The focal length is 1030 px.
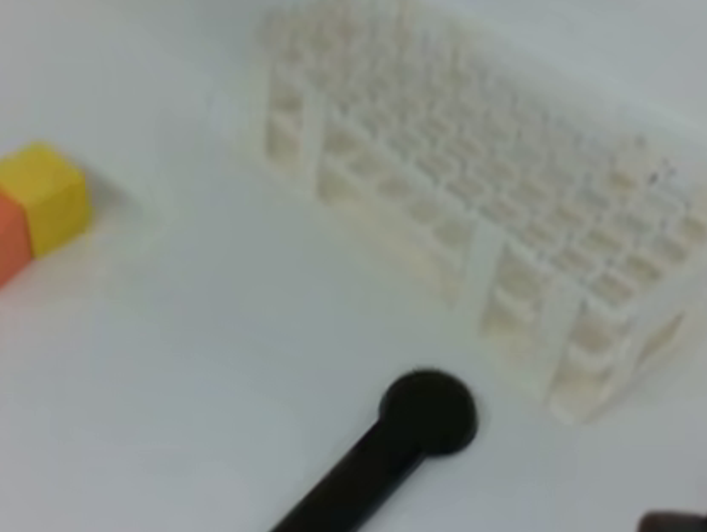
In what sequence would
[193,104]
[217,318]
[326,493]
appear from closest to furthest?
[326,493] → [217,318] → [193,104]

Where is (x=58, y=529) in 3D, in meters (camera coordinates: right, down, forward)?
(-0.113, 0.101, 0.390)

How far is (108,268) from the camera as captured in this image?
0.487 metres

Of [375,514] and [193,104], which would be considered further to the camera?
[193,104]

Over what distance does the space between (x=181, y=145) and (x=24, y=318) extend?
0.143 meters

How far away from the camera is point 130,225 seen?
50.9cm

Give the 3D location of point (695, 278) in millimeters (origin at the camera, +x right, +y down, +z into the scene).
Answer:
(139, 6, 435)

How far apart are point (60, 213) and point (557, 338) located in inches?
9.24

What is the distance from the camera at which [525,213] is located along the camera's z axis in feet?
1.469

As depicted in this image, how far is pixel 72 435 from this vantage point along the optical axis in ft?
1.377

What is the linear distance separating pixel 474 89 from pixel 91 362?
0.223m

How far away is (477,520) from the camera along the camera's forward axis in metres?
0.419

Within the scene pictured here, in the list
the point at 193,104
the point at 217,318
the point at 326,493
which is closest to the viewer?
the point at 326,493

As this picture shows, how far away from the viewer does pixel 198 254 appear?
501 millimetres

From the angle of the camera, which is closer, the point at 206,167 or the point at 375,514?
the point at 375,514

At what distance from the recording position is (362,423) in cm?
44.4

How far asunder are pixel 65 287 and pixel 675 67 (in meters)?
0.366

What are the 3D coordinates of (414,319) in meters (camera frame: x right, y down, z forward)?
(0.029, 0.025, 0.489)

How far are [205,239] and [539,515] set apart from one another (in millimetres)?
206

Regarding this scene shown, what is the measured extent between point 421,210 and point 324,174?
2.22 inches

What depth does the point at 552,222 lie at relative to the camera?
0.444 metres

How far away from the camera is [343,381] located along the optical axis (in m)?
0.458
